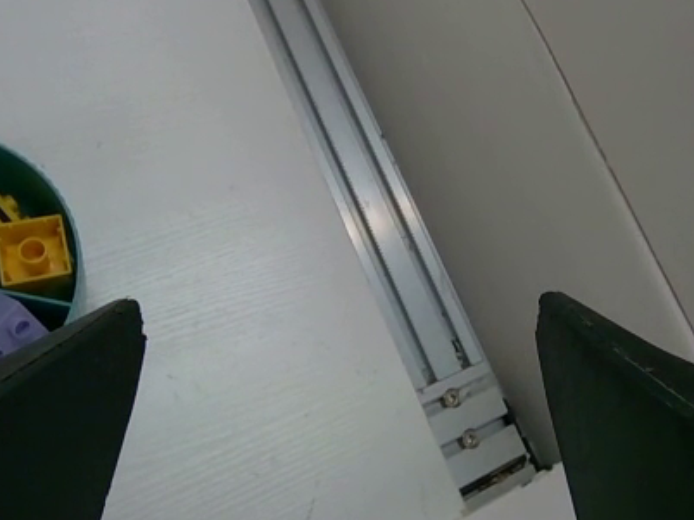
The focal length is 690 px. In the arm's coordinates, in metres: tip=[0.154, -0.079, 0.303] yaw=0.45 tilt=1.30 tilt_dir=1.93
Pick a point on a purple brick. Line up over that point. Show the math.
Purple brick: pixel (0, 327)
Spot straight below the gripper: (211, 445)
Error right in the image ≈ -0.103 m
Error up in the image ≈ 0.035 m
Image right, in the arm's axes = (cos(yaw), sin(yaw)) = (cos(0.45), sin(0.45)) = (0.900, 0.435)
Image up, in the arm's axes = (-sin(yaw), cos(yaw)) = (-0.435, 0.900)
Move = error right × image right + error up × image up = -0.103 × (0.900, 0.435) + 0.035 × (-0.435, 0.900) = (-0.108, -0.013) m
Goal = tip + move = (0.154, -0.079) + (-0.108, -0.013) = (0.046, -0.092) m
Distance to move = √((-0.108)² + (-0.013)²) = 0.109 m
Lined up before moving (within 0.02 m)? 0.109 ≥ 0.02, so no
